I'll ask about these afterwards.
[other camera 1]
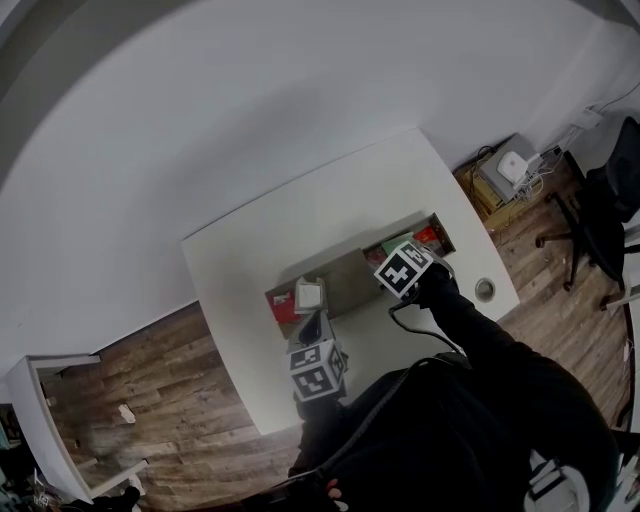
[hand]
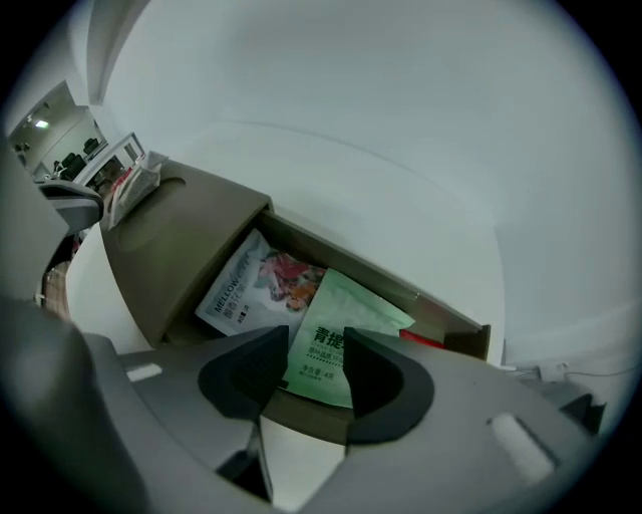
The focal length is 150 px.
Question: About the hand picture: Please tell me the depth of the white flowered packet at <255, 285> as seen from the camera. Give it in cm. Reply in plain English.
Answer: The camera sees the white flowered packet at <255, 285> at a depth of 11.0 centimeters.

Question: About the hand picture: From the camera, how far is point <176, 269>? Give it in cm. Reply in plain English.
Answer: The distance between the camera and point <176, 269> comes out to 6.8 centimeters.

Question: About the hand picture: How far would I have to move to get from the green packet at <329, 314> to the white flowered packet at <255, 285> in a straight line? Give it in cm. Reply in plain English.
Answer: distance from the green packet at <329, 314> to the white flowered packet at <255, 285> is roughly 6.1 centimeters

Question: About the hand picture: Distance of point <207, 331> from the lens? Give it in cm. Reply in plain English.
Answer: Seen from the camera, point <207, 331> lies at a depth of 9.7 centimeters.

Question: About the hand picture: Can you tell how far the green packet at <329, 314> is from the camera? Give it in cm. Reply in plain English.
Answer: The camera is separated from the green packet at <329, 314> by 11.2 centimeters.

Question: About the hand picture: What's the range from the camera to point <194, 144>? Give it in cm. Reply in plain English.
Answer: Point <194, 144> lies at roughly 26.9 centimeters from the camera.

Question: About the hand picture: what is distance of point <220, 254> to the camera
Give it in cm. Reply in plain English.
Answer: From the lens, point <220, 254> is about 7.7 centimeters away.

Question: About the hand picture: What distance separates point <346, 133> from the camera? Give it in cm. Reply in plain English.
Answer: Point <346, 133> sits 25.5 centimeters from the camera.

